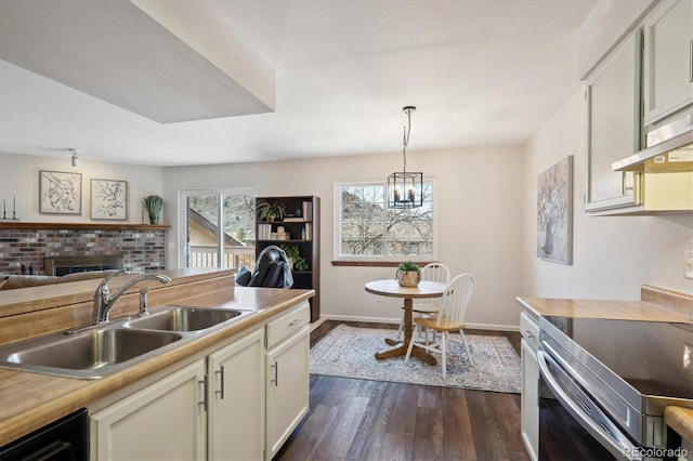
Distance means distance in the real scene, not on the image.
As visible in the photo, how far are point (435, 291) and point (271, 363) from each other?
185cm

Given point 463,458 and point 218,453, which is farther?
point 463,458

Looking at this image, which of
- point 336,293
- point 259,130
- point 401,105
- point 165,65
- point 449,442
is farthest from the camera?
point 336,293

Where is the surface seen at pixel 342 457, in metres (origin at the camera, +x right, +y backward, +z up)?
(-0.02, -1.95, -1.31)

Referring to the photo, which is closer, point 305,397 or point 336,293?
point 305,397

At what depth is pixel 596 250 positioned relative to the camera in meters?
2.38

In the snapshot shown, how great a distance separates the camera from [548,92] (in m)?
2.76

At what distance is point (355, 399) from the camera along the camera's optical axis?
8.56 feet

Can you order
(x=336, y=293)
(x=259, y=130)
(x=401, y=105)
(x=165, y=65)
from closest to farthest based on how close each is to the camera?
(x=165, y=65), (x=401, y=105), (x=259, y=130), (x=336, y=293)

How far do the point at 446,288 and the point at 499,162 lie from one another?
7.63ft

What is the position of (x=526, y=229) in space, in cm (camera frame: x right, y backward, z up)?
(224, -420, 1)

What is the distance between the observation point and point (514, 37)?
200 cm

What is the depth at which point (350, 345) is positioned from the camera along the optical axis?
3.79 metres

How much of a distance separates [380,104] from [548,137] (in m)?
1.80

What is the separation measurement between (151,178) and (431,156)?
15.4 feet

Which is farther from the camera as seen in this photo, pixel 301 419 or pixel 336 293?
pixel 336 293

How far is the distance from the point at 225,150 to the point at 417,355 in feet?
12.0

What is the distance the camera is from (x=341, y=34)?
1958 millimetres

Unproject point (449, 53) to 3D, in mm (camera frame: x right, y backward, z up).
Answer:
(664, -2166, 1137)

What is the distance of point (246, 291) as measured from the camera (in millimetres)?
2365

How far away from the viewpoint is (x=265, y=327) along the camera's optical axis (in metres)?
1.76

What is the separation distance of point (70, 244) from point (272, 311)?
5.03 m

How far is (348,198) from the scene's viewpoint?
5086 millimetres
